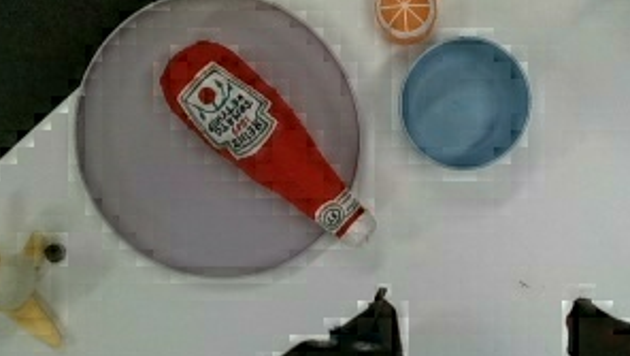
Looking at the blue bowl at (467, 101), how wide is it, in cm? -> 10.8
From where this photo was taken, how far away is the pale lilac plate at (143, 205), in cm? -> 58.4
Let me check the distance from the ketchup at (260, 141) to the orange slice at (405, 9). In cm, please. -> 17.2
